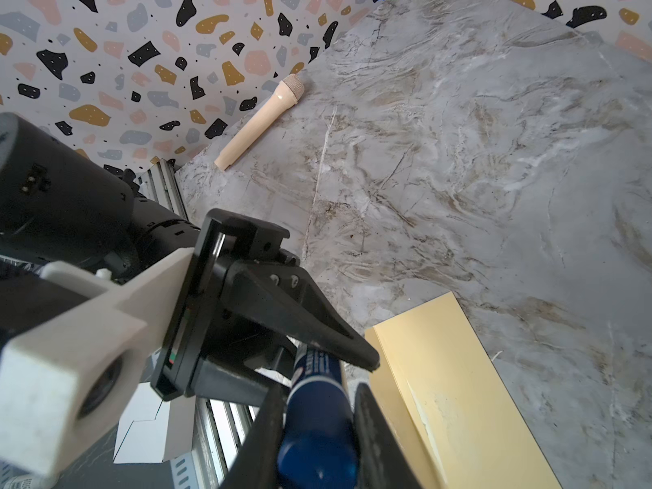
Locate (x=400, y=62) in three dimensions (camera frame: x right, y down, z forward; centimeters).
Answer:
(14.0, -32.4, 52.3)

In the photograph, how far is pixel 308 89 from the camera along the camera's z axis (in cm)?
57.8

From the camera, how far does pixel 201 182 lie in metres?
0.587

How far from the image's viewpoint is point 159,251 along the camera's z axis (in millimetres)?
167

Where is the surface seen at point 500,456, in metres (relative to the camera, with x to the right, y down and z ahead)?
(0.181, 0.207, 0.294)

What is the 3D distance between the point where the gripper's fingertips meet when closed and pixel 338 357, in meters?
0.035

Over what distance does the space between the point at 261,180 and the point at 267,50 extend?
1.003ft

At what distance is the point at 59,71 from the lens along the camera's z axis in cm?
47.3

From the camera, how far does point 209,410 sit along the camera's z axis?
0.411 metres

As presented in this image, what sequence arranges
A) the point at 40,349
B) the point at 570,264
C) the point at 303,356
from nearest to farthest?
the point at 40,349 → the point at 303,356 → the point at 570,264

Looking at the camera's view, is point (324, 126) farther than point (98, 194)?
Yes

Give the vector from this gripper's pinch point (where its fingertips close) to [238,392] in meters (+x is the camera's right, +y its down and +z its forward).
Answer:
(-0.040, 0.019, 0.041)

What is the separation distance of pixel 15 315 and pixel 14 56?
0.641m

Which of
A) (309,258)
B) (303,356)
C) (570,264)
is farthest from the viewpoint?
(309,258)

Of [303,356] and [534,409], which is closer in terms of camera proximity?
[303,356]

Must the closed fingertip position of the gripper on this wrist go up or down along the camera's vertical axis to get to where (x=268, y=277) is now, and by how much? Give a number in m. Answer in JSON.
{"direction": "up", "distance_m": 0.034}

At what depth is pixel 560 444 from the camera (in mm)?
284

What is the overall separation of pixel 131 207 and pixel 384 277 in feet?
1.024

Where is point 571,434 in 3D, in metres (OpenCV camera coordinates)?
(0.246, 0.178, 0.284)

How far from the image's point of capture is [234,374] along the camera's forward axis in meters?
0.134

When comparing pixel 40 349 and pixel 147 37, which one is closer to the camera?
pixel 40 349

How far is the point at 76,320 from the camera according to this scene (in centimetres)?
7.7

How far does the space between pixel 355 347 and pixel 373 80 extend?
0.528 m

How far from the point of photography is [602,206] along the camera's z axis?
0.342m

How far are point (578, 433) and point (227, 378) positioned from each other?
353mm

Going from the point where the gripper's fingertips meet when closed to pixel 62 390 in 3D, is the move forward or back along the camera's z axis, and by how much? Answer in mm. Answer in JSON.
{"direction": "back", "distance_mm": 28}

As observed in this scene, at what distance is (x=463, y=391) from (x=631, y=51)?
1.684ft
